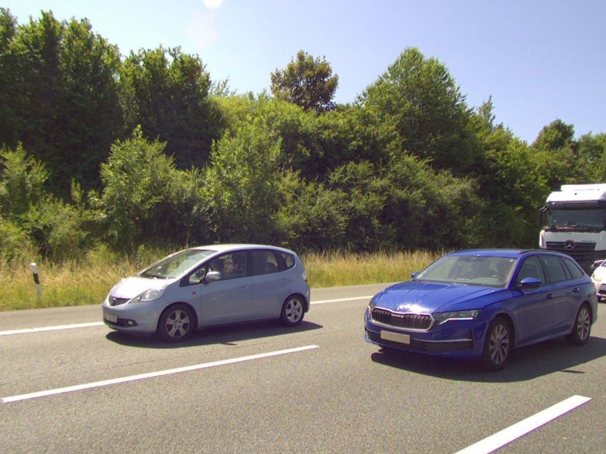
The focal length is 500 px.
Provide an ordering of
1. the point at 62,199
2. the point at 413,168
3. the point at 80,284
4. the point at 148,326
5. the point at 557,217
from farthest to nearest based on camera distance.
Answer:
the point at 413,168 > the point at 557,217 > the point at 62,199 > the point at 80,284 > the point at 148,326

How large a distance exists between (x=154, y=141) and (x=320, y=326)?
18.5 metres

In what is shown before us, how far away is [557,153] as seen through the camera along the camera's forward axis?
53.4m

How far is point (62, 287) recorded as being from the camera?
12.3 m

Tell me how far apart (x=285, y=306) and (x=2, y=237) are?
1026 cm

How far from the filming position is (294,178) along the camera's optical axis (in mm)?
24583

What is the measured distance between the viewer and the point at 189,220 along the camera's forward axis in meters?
20.5

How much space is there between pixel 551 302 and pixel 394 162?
23200 mm

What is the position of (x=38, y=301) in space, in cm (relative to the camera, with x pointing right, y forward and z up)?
(-621, 1131, -168)

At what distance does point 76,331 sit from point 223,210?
13.4m

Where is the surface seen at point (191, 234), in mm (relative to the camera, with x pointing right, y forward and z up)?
(-4750, 21143, -309)

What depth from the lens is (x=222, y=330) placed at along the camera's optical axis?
8.62 metres

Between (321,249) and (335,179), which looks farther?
(335,179)

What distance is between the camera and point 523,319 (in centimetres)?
665

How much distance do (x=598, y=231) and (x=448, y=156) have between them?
59.1 ft

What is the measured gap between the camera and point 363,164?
27311 millimetres

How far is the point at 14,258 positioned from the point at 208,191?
27.5 feet

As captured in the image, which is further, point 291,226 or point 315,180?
point 315,180

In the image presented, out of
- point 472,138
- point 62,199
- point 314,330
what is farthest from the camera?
point 472,138

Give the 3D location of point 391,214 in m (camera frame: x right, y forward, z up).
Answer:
(4.78, 28.08, 0.65)

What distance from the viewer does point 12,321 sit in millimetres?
9153

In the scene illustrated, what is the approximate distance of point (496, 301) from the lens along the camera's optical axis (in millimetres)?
6311

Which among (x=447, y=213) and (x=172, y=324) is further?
(x=447, y=213)
